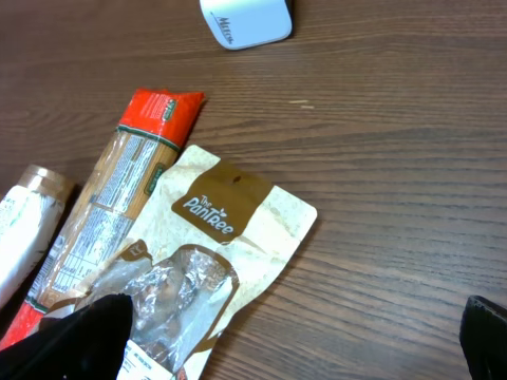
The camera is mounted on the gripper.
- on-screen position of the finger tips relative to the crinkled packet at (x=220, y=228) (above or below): Below
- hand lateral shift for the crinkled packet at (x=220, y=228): Left 6.1cm
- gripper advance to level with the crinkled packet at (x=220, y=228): 16.7cm
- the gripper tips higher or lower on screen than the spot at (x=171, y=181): Lower
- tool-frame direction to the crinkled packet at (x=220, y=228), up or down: Down
